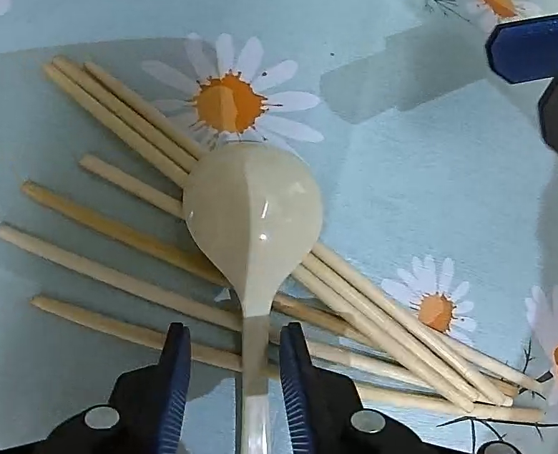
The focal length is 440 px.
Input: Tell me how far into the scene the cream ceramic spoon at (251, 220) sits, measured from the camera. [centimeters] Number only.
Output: 12.4
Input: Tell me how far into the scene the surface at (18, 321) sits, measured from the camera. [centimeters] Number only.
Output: 12.3
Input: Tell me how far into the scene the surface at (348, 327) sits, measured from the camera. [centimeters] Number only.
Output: 14.0
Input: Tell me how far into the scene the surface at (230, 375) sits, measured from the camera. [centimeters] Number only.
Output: 13.1
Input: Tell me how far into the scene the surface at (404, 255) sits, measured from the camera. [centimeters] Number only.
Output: 14.9
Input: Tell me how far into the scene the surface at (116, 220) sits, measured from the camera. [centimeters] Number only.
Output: 13.5
